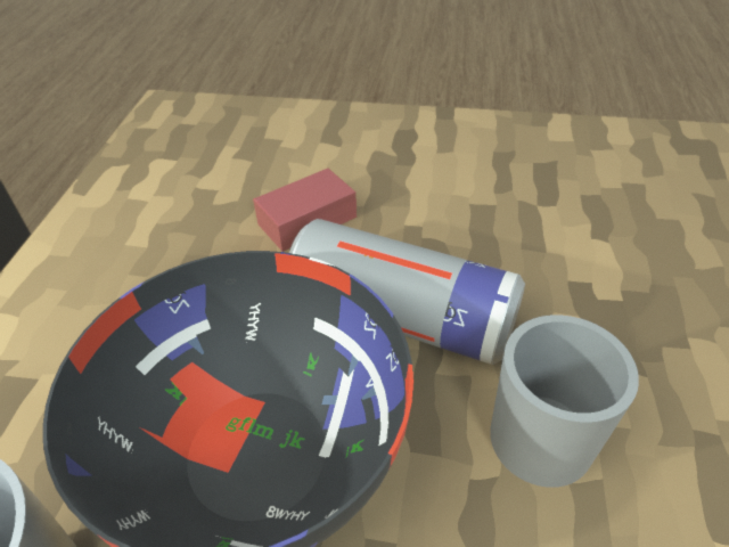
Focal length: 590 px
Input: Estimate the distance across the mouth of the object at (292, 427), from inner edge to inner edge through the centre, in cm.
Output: 15
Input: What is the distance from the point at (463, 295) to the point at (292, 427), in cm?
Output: 12
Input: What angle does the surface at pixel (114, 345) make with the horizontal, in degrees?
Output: 76
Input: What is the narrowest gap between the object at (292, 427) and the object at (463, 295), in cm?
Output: 2
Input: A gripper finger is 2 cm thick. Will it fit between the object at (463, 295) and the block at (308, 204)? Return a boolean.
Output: True
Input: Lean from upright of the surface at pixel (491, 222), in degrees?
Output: 90
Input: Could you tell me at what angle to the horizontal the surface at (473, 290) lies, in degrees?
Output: 19
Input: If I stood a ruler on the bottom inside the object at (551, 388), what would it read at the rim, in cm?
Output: 6
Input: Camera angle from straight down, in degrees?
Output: 45
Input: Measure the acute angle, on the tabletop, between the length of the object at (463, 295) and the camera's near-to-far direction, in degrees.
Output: 65
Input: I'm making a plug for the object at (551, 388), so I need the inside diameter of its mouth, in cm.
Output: 5
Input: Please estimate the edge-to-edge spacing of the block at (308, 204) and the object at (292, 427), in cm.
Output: 8
